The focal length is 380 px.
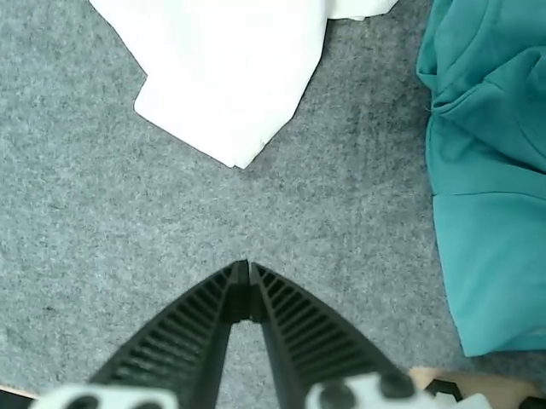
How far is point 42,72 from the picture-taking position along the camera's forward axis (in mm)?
273

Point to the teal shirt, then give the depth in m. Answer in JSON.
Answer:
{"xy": [490, 188], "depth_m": 0.208}

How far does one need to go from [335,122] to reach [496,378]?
18.4 centimetres

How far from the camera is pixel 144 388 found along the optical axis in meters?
0.077

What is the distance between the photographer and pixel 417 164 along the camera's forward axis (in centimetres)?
22.9

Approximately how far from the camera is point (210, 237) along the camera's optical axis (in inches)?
10.35

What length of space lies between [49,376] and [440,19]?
0.369 m

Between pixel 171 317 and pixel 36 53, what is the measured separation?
260 millimetres

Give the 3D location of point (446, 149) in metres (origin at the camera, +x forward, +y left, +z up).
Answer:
(0.216, -0.098, 0.031)

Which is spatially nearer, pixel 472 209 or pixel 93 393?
pixel 93 393

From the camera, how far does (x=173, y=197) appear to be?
0.869ft

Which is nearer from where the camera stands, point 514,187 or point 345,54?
point 514,187

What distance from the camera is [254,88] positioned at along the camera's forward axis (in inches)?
9.18

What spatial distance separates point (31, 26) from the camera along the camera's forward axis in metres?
0.270

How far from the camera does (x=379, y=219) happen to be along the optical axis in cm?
23.8

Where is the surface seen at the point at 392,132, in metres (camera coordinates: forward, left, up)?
(0.230, -0.072, 0.044)

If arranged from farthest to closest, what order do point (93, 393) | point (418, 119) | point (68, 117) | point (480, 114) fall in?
point (68, 117)
point (418, 119)
point (480, 114)
point (93, 393)

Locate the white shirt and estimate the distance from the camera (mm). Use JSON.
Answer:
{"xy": [231, 77], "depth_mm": 234}

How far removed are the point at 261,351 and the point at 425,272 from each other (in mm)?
121
